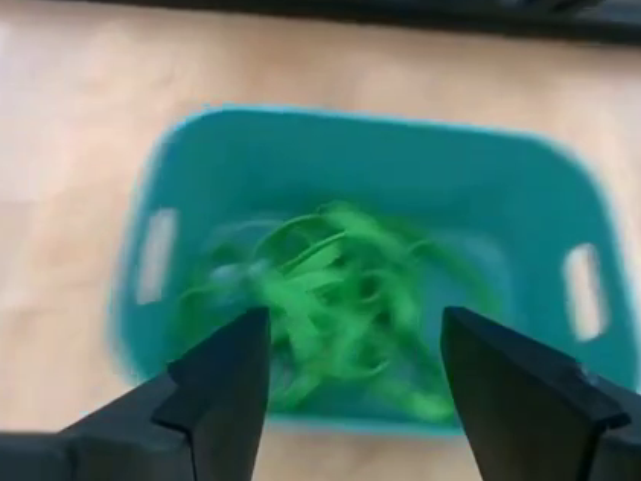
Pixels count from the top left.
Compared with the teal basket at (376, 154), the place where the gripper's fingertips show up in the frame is lower.
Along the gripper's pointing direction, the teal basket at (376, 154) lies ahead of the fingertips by 91 millimeters.
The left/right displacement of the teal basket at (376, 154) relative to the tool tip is 14 millimeters to the right.
